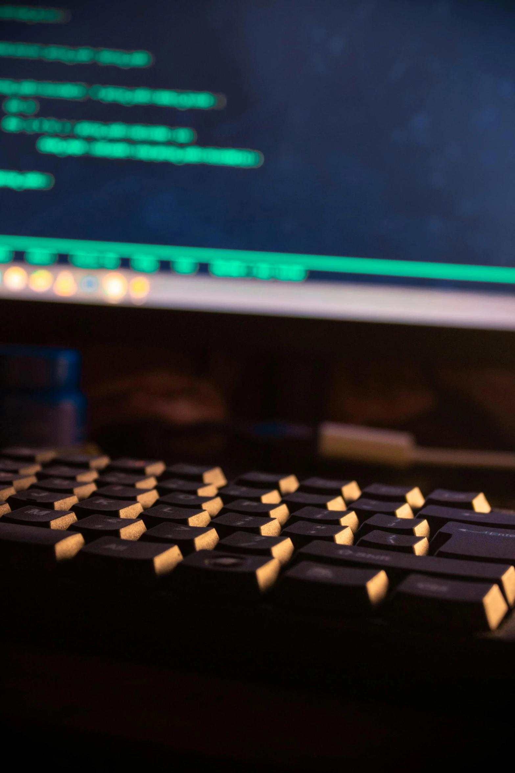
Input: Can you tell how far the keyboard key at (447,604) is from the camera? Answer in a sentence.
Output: It's about 170 mm away.
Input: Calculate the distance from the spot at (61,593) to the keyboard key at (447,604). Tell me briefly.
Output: Around 77 mm, point to point.
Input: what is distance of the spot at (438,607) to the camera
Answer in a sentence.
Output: I'd say 171 mm.
